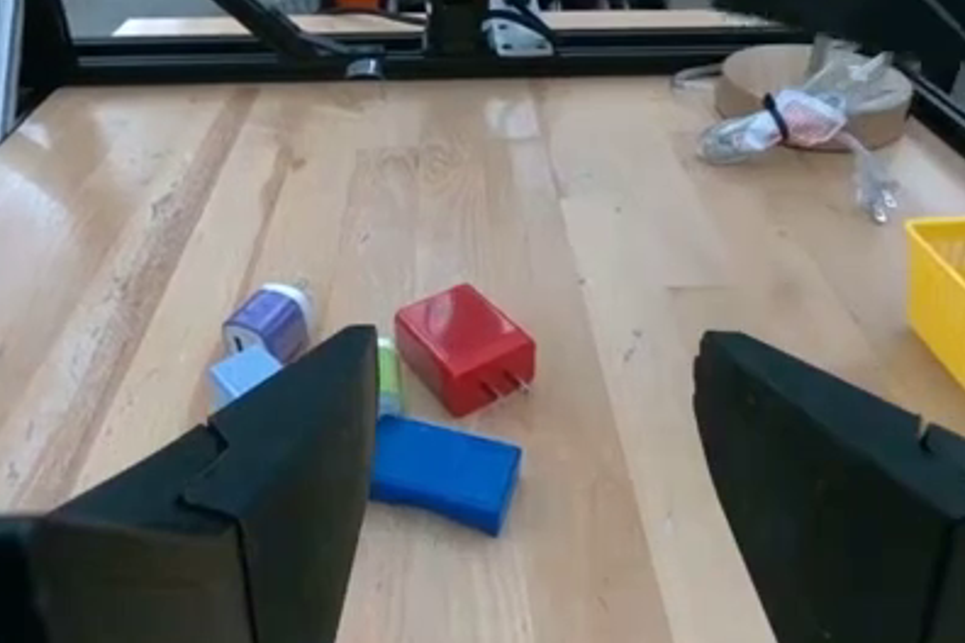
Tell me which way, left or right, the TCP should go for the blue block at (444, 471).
Left, as far as I can tell.
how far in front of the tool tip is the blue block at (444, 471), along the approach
About 167 millimetres along the axis.
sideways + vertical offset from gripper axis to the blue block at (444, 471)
Go 16 millimetres to the left and 151 millimetres down.
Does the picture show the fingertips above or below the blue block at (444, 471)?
The fingertips appear above the blue block at (444, 471) in the picture.
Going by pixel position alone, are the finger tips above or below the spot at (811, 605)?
In the picture, the finger tips are above the spot at (811, 605).
